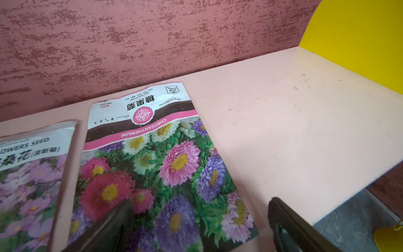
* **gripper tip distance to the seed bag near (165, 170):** 1.5 in
